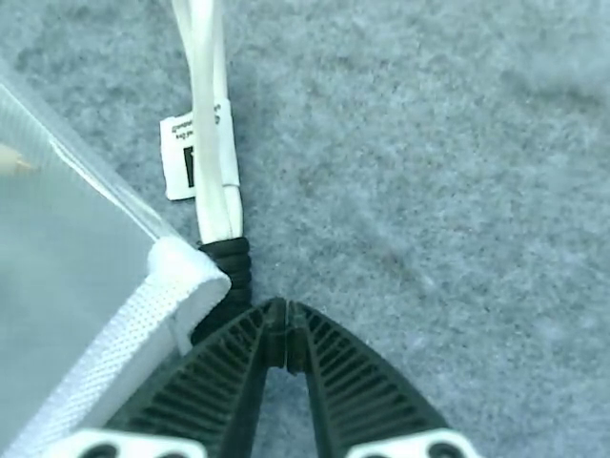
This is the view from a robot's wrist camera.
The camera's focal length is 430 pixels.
Q1. If I'm looking through this camera, how far away is the spot at column 401, row 169?
A1. 14.1 cm

Q2. How far does the camera sit from the white strap near column 212, row 95?
A2. 13.6 cm

Q3. So how far is the spot at column 479, row 137 from the spot at column 292, row 130?
A3. 6.2 cm

Q4. Now find how far the spot at column 366, row 232 is from the white strap near column 212, row 95.
A4. 6.5 cm

Q5. Need depth of the spot at column 366, row 232 from the camera.
A5. 13.8 cm

Q6. I need to know: is the spot at column 94, row 274 over 20 cm from the camera?
A6. no

